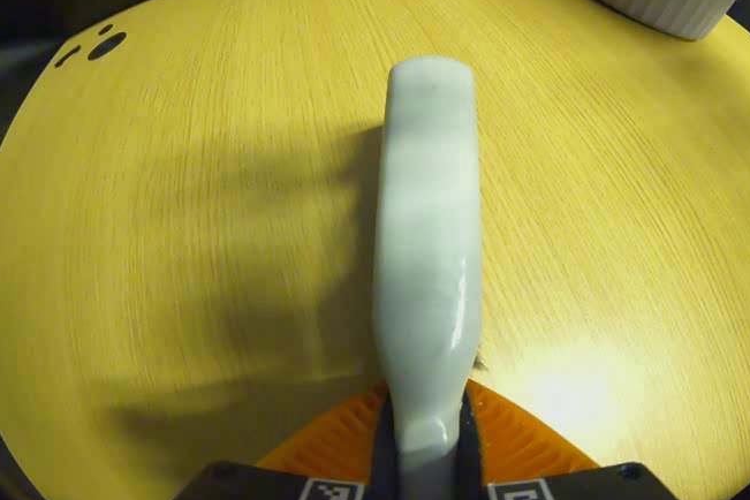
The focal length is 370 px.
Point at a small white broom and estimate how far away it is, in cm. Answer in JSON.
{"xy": [430, 229], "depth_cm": 11.4}
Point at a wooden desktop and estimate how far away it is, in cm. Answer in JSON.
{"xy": [169, 182], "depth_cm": 17.6}
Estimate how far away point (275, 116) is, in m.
0.194
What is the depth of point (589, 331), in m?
0.149
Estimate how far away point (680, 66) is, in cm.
23.8
